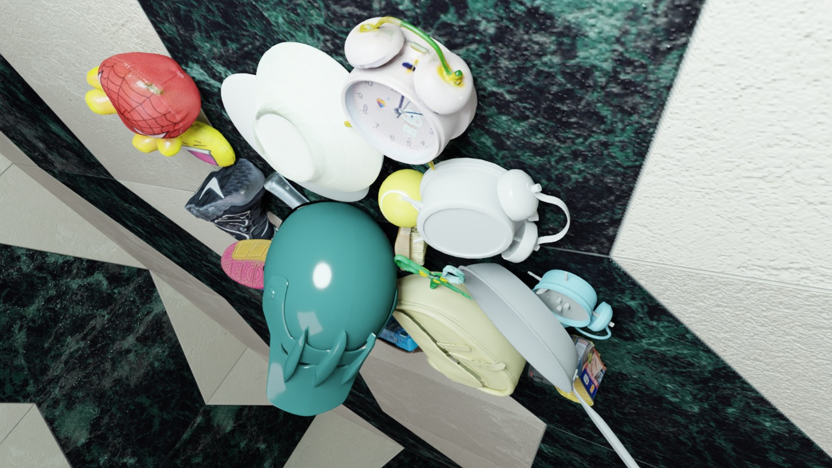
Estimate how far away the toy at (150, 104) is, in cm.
80.9
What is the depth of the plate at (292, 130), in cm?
77.6
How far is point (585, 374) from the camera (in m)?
0.797
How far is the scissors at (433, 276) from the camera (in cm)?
76.9
